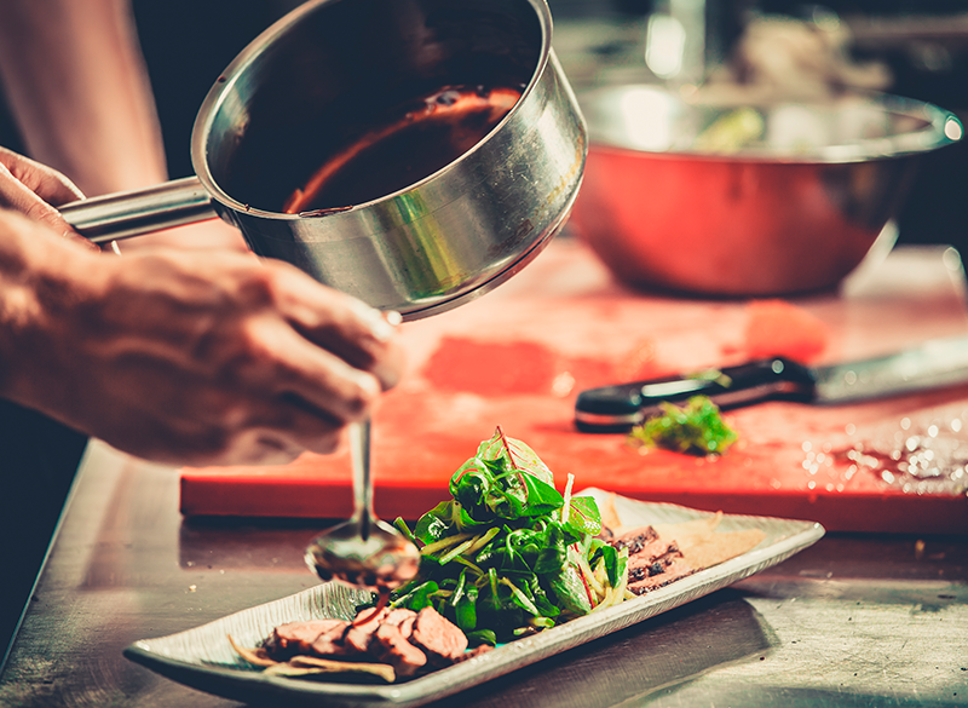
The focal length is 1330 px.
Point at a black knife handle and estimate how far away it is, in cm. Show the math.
Position in the image: (686, 386)
Opposite edges: (575, 410), (812, 374)
Size in pixels = sqrt((812 - 575)^2 + (410 - 374)^2) = 240 px
Real size: about 14.1 cm
Distance from the camera = focal length * real size / size in pixels = 1330 * 14.1 / 240 = 78.1 cm
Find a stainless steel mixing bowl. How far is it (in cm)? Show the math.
Position in the image: (747, 186)
Opposite edges: (576, 205), (957, 139)
Size in pixels = sqrt((957 - 576)^2 + (205 - 139)^2) = 387 px
Real size: about 28.3 cm
Distance from the camera = focal length * real size / size in pixels = 1330 * 28.3 / 387 = 97.3 cm
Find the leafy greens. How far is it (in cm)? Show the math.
Position in the image: (512, 548)
Opposite edges: (396, 524), (626, 560)
Size in pixels = sqrt((626 - 396)^2 + (560 - 524)^2) = 233 px
Real size: about 10.1 cm
Distance from the camera = focal length * real size / size in pixels = 1330 * 10.1 / 233 = 57.7 cm
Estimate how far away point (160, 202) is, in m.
0.604
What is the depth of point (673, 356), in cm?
89.4
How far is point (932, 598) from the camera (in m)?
0.626
